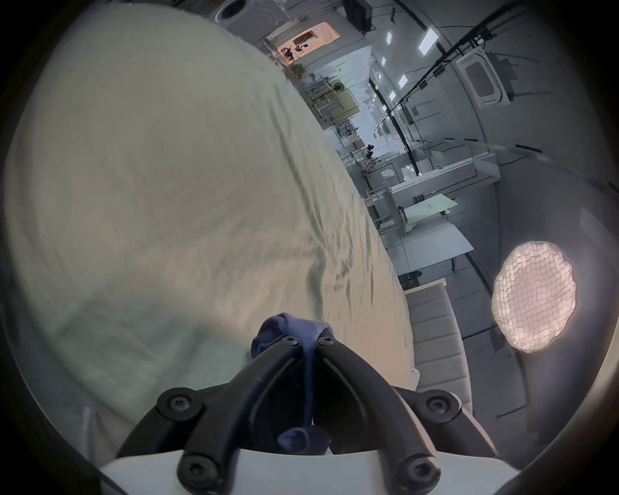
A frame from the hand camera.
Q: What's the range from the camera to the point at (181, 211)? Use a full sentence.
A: The camera sees the point at (181, 211) at a depth of 14.3 centimetres.
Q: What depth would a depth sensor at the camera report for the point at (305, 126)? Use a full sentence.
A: Measured from the camera, the point at (305, 126) is 63.3 centimetres away.
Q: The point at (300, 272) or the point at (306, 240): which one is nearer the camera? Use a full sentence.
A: Weighing the point at (300, 272) against the point at (306, 240) for camera distance, the nearer is the point at (300, 272).
